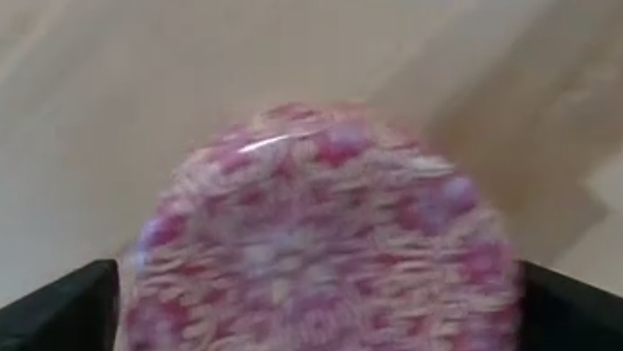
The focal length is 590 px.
The picture puts the spot at pixel (325, 225) at a depth of 89mm.
The camera is separated from the spot at pixel (517, 80) by 136mm.
In camera coordinates, the spot at pixel (80, 310) has a depth of 84mm.
In the real scene, the spot at pixel (81, 254) and the spot at pixel (67, 85) are separated by 38mm, point to point.
Relative to the camera, the spot at pixel (580, 90) sits at a depth of 138mm.
